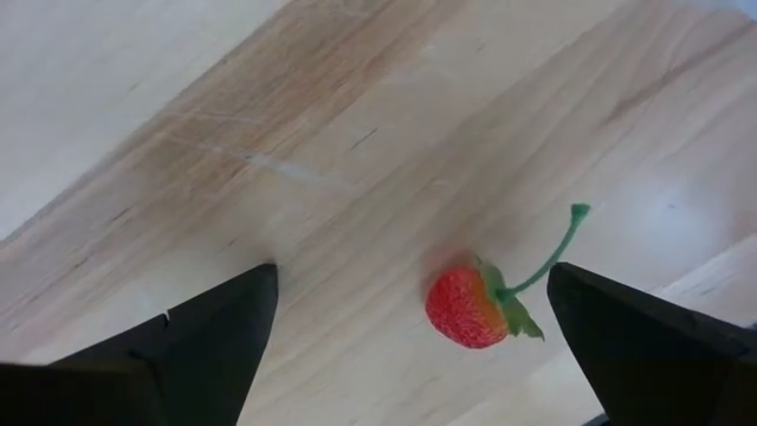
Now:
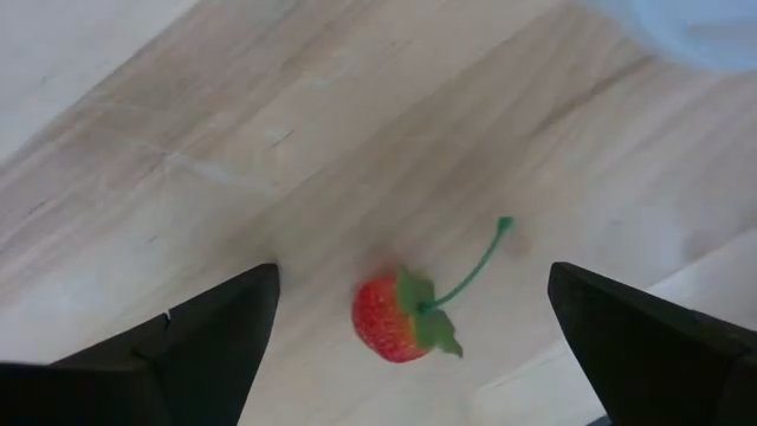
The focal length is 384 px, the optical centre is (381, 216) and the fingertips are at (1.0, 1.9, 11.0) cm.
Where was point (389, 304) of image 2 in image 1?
[471, 294]
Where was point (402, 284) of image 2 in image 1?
[481, 274]
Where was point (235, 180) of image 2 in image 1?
[318, 179]
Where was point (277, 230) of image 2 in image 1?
[356, 225]
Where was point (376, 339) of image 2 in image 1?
[459, 327]
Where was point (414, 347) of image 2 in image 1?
[497, 333]
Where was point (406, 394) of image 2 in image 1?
[477, 376]
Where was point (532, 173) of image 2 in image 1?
[598, 162]
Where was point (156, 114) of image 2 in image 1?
[241, 117]
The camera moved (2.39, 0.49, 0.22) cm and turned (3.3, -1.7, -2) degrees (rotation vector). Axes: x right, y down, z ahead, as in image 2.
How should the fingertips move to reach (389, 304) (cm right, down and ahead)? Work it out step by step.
Same point in image 1: (471, 294)
Lens distortion: small
Without the rotation = (471, 294) rotated by (-3.3, 1.7, 2) degrees = (481, 321)
Parallax in x = 481 − 389 = 92 px
Pixels from centre = 481 − 381 = 100 px
Depth = (focal length × move right − pixels from centre × move ahead) / parallax = (384 × 2.39 − 100 × 0.22) / 92 = (917.76 − 22) / 92 = 895.76 / 92 = 9.7 cm
Right of the camera = (x − centre x) × depth / focal length = (389 − 381) × 9.7 / 384 = 0.2 cm
Down from the camera = (y − centre y) × depth / focal length = (304 − 216) × 9.7 / 384 = 2.2 cm
From the fingertips = (right, down, depth) − fingertips = (0.2, 2.2, 9.7) − (1.0, 1.9, 11.0) = (-0.8, 0.3, -1.3) cm
Between the fingers? yes
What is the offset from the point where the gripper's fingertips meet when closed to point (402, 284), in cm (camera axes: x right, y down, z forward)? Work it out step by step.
Same point in image 1: (481, 274)
Lens distortion: small
Without the rotation = (481, 274) rotated by (-3.3, 1.7, 2) degrees = (492, 301)
Parallax in x = 492 − 402 = 90 px
Pixels from centre = 492 − 381 = 111 px
Depth = (focal length × move right − pixels from centre × move ahead) / parallax = (384 × 2.39 − 111 × 0.22) / 90 = (917.76 − 24.42) / 90 = 893.34 / 90 = 9.9 cm
Right of the camera = (x − centre x) × depth / focal length = (402 − 381) × 9.9 / 384 = 0.5 cm
Down from the camera = (y − centre y) × depth / focal length = (284 − 216) × 9.9 / 384 = 1.8 cm
From the fingertips = (right, down, depth) − fingertips = (0.5, 1.8, 9.9) − (1.0, 1.9, 11.0) = (-0.5, -0.1, -1.1) cm
Between the fingers? yes
